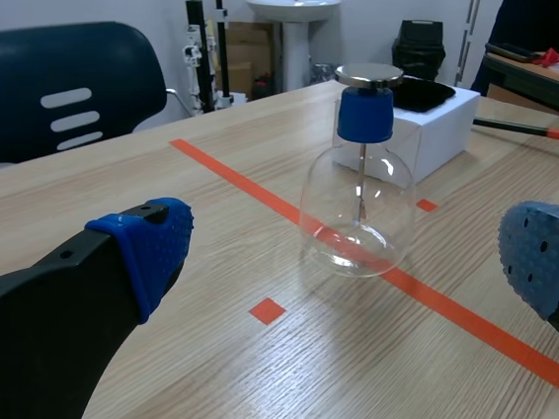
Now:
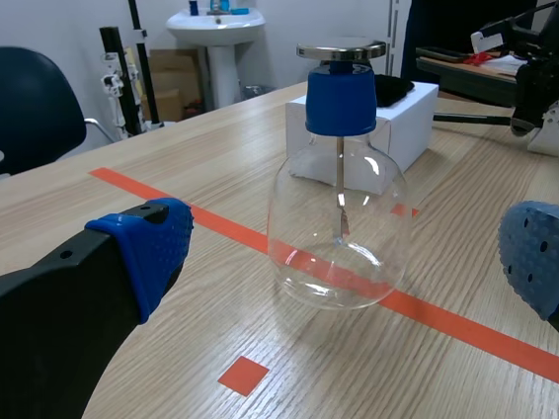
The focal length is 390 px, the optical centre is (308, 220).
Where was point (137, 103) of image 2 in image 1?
[212, 73]
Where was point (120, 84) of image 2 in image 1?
[199, 55]
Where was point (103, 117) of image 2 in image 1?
[180, 84]
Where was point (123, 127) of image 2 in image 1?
[197, 96]
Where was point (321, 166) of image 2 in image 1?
[344, 163]
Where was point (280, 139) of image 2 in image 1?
[332, 128]
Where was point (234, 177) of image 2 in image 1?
[285, 158]
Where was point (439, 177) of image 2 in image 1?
[466, 178]
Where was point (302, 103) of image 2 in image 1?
hidden
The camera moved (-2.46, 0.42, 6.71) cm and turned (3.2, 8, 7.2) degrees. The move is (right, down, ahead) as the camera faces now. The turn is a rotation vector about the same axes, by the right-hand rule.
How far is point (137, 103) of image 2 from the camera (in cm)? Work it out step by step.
Same point in image 1: (212, 73)
Lens distortion: small
Corrected for the turn = (212, 73) rotated by (-3.2, -8, -7.2) degrees = (137, 108)
Shift in y = 108 - 103 = 5 px, too small to triangulate
Depth by eye ≈ 178.5 cm
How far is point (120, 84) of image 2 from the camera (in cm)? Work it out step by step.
Same point in image 1: (199, 55)
Lens distortion: small
Corrected for the turn = (199, 55) rotated by (-3.2, -8, -7.2) degrees = (121, 91)
Shift in y = 91 - 84 = 7 px, too small to triangulate
Depth by eye ≈ 162.8 cm
